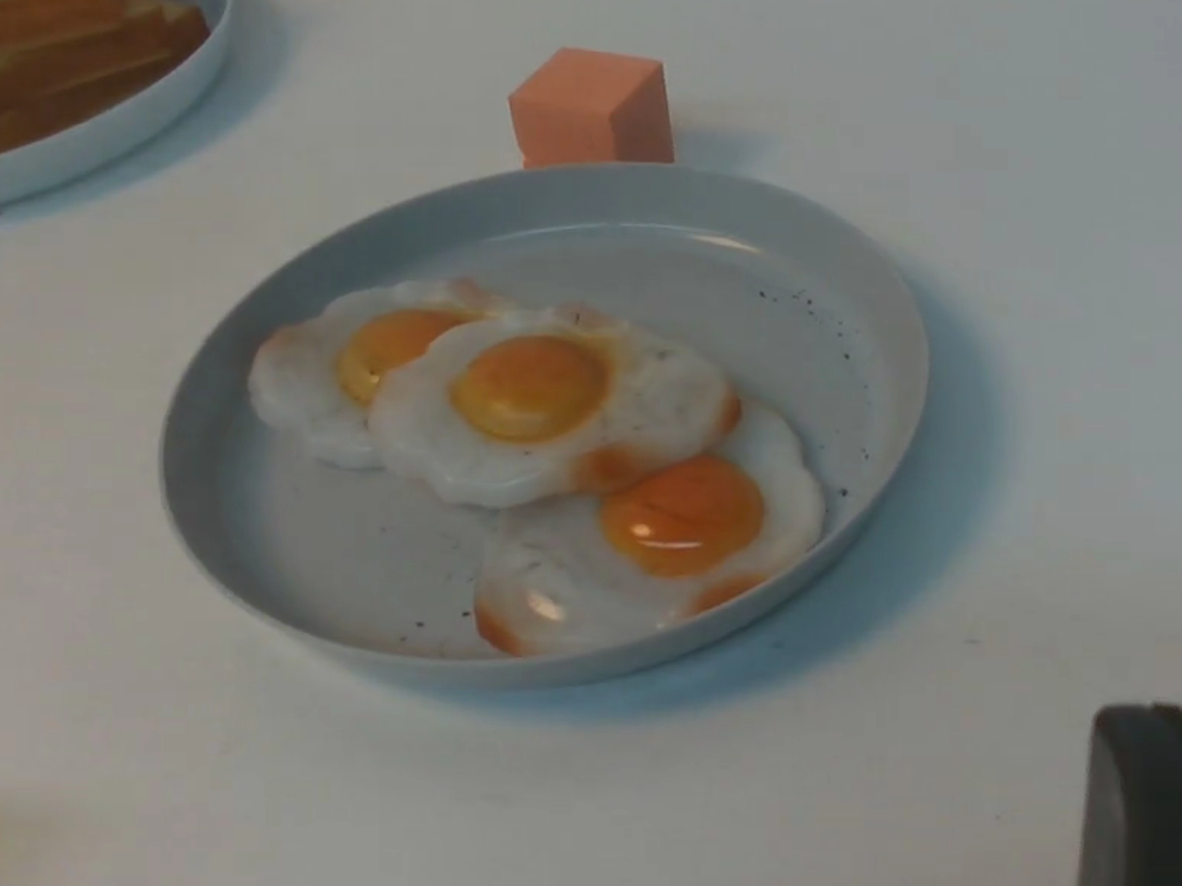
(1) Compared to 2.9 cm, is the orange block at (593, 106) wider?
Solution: yes
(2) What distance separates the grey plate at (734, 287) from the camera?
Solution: ~38.0 cm
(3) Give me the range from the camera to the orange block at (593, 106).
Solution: ~39.6 cm
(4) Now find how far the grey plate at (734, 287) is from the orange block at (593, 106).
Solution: ~6.9 cm
